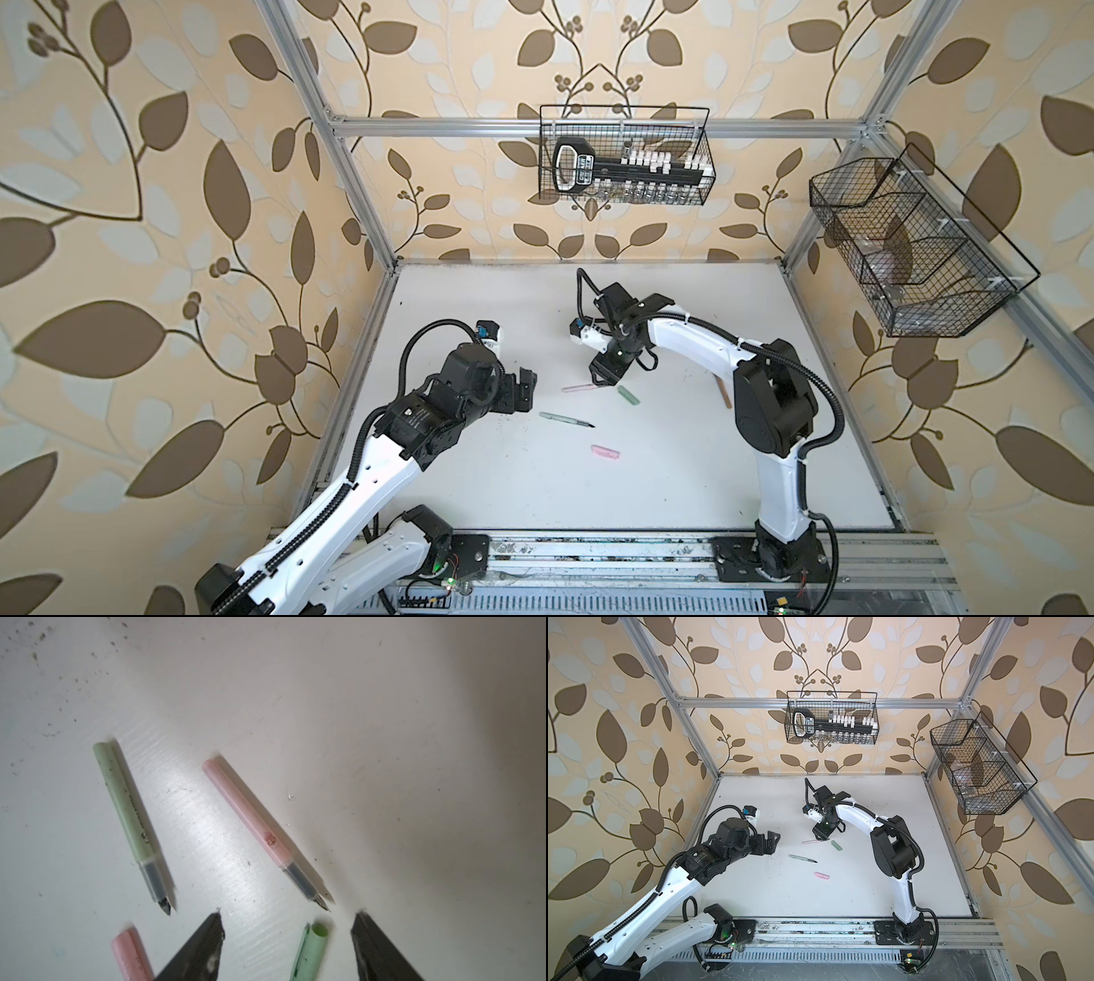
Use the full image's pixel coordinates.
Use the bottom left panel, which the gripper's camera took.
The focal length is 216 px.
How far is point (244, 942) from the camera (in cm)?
16.5
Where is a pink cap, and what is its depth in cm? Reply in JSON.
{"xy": [131, 963], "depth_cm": 16.9}
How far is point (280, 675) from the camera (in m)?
0.13
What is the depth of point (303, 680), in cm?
13.2
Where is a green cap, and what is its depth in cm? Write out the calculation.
Pixel: (306, 963)
Edges: (295, 957), (320, 965)
Apparent span = √((320 - 295)² + (965 - 957)²) = 26 px
Real span ≈ 1.8 cm
Distance from the camera = focal length × real span / apparent span = 216 × 1.8 / 26 = 15.0 cm
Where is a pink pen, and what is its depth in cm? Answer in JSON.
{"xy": [248, 815], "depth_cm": 14.1}
